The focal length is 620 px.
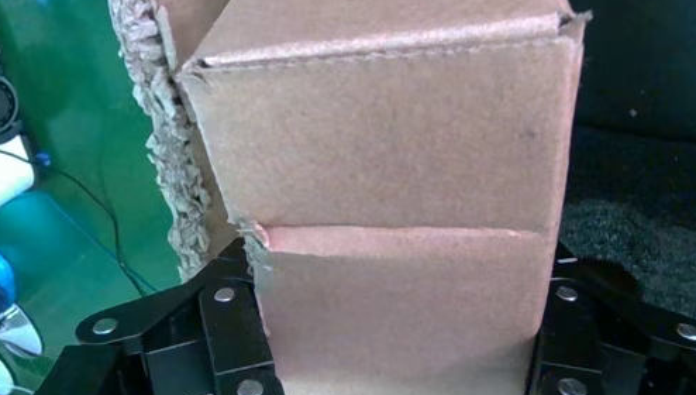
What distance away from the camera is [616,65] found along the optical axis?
0.36m

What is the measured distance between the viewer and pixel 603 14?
1.142ft

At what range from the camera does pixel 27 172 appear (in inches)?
67.02

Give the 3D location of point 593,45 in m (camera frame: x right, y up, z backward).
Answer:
(0.146, 0.090, -0.361)

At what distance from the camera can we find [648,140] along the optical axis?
365 millimetres

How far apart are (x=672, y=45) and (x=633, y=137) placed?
0.06m

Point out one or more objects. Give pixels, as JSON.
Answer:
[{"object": "small plain brown cardboard carton", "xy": [400, 213]}]

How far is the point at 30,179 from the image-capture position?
171.3cm

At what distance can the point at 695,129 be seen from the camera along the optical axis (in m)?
0.36

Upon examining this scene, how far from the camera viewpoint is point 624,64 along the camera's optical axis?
35.8 centimetres

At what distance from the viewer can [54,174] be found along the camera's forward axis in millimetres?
1785

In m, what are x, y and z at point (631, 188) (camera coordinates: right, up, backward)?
(0.154, 0.005, -0.328)
